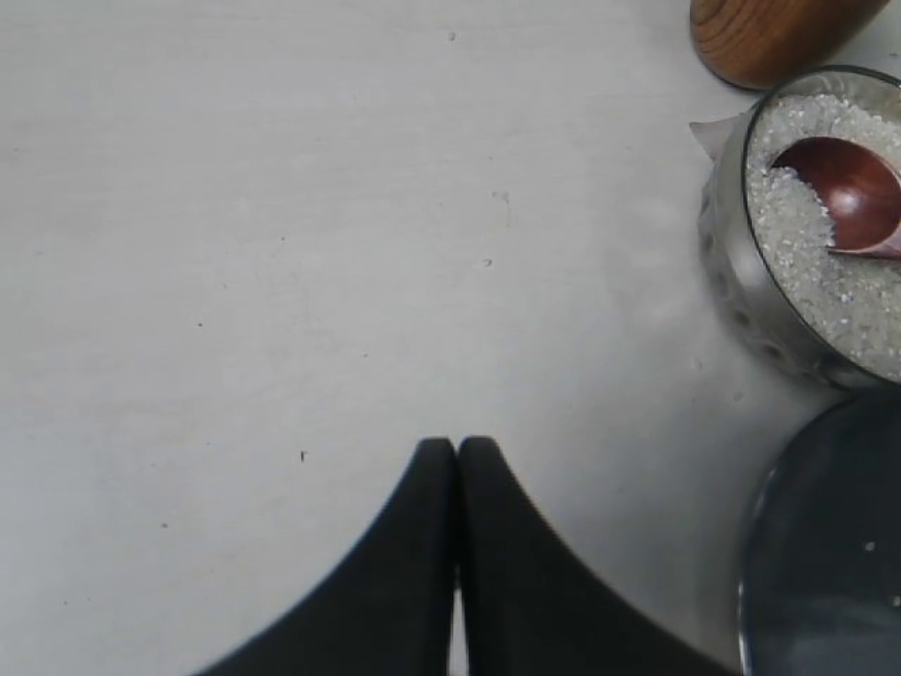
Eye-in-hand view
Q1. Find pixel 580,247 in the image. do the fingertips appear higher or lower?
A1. In the image, the fingertips appear lower than pixel 580,247.

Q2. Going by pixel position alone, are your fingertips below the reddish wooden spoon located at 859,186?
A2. Yes.

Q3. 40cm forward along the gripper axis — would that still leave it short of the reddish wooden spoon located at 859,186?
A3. no

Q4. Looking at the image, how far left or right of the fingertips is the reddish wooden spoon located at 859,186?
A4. 17.5cm right, more or less.

